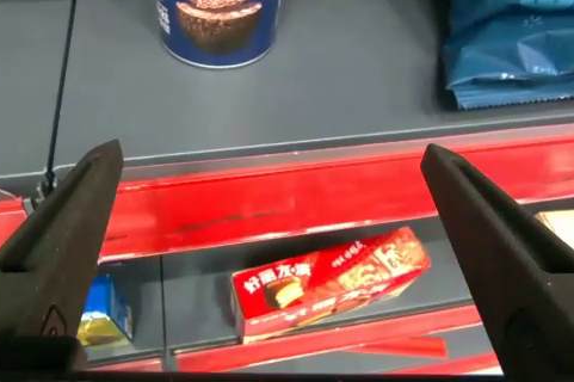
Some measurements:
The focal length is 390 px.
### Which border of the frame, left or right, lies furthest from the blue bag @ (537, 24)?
Left

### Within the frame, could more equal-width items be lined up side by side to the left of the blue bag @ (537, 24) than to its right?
Yes

